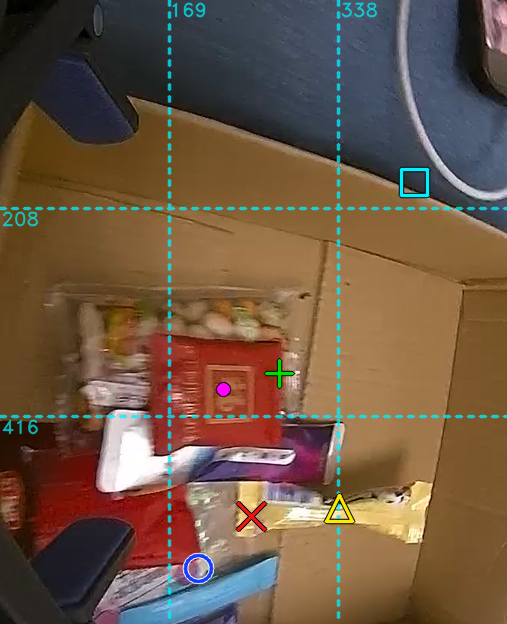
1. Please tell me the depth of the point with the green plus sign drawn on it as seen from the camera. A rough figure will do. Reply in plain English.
Somewhere near 299 millimetres.
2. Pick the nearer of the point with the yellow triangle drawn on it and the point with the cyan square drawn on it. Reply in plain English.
The point with the cyan square drawn on it.
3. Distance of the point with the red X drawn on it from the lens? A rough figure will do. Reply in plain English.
Around 315 millimetres.
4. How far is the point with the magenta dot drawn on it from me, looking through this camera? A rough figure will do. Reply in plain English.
The camera is 275 millimetres from the point with the magenta dot drawn on it.
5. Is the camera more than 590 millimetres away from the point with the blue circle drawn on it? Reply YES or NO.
NO.
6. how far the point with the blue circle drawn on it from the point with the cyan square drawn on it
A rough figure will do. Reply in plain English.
It's about 230 millimetres.
